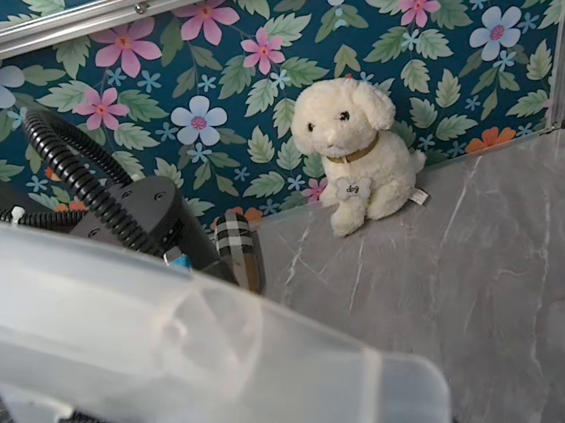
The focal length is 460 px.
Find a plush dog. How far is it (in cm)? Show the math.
Pixel: (345, 112)
Edge pixels: (326, 81), (389, 214)
Span in pixels = √((389 - 326)² + (214 - 81)²) = 147 px
Actual span ≈ 22.0 cm
Distance = focal length × actual span / span in pixels = 460 × 22.0 / 147 = 68.8 cm
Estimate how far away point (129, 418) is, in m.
0.064
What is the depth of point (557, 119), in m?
0.818
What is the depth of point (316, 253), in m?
0.720
